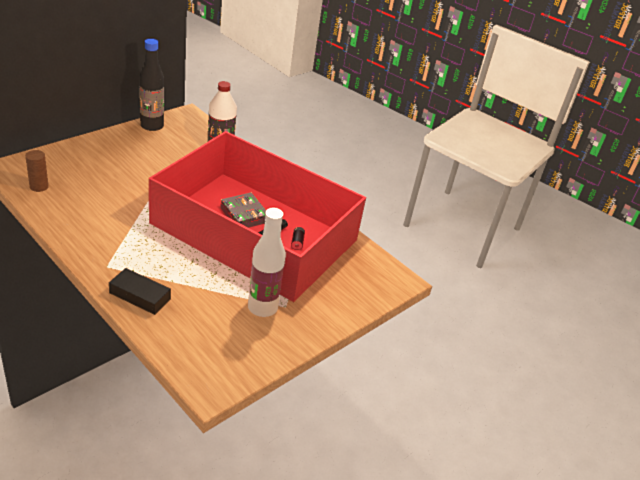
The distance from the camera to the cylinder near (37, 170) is 1.58 m.
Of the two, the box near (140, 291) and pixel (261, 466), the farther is pixel (261, 466).
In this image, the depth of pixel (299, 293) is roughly 1.46 m.
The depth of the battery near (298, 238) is 1.57 m.
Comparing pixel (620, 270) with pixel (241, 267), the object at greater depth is pixel (620, 270).
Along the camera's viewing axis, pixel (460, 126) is 3.12 m out.
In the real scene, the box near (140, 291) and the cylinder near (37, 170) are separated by 0.42 m, point to point.
